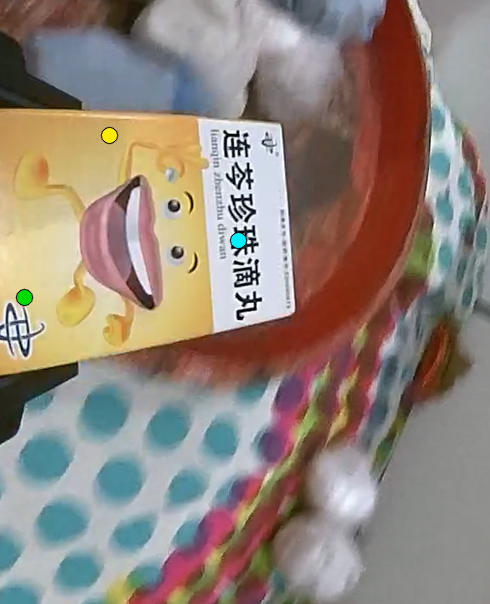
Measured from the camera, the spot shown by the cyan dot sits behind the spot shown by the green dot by 0.033 metres.
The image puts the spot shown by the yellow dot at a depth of 0.096 metres.
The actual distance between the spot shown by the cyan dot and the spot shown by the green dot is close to 0.052 metres.
